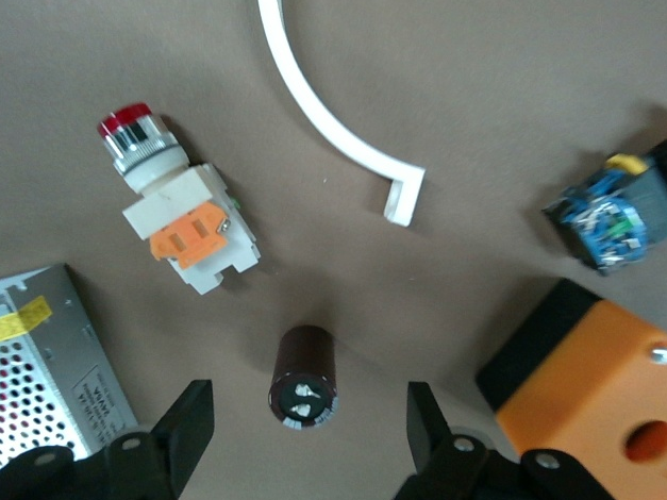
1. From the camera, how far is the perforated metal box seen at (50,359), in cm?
17.9
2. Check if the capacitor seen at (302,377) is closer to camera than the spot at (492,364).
Yes.
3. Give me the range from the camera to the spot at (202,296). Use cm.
21.0
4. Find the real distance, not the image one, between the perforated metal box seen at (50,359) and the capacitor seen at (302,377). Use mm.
112
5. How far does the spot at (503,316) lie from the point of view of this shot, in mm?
217
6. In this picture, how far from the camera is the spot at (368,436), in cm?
23.6
